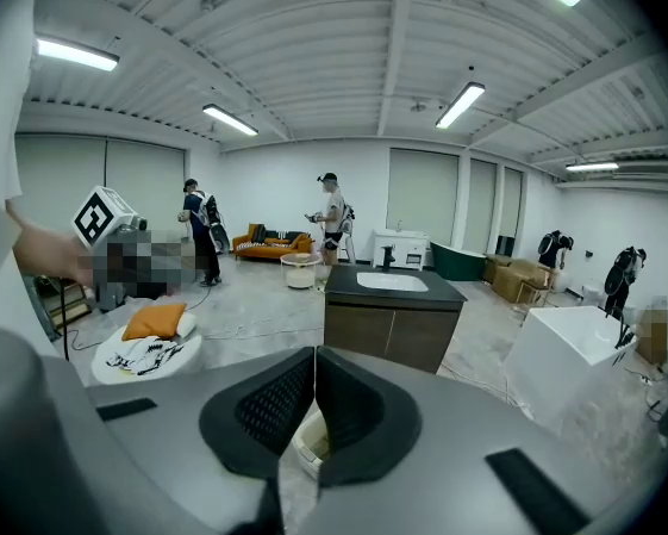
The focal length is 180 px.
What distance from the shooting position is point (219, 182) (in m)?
3.91

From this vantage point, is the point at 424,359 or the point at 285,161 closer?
the point at 424,359

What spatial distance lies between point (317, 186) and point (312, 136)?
1.09m

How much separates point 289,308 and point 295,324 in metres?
0.35

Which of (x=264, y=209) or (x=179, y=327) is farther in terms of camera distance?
(x=264, y=209)

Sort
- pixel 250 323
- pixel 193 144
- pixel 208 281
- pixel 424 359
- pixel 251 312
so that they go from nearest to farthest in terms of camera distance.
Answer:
1. pixel 424 359
2. pixel 250 323
3. pixel 251 312
4. pixel 208 281
5. pixel 193 144

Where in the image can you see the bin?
(307, 441)

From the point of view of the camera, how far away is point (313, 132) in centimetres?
325.9

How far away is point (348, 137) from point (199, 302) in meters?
3.97

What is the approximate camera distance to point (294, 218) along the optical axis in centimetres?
392.8

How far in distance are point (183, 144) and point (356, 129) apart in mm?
3632

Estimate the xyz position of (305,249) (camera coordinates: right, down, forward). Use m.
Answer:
(-0.569, -0.358, 3.567)

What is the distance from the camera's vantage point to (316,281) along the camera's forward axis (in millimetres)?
2846

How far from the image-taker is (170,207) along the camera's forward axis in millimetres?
2847

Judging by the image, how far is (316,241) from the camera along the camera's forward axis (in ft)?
13.07

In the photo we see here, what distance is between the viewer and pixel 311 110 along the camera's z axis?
2.46 m

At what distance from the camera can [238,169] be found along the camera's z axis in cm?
380.6

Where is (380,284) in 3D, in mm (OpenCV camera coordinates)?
(271, 97, 1041)
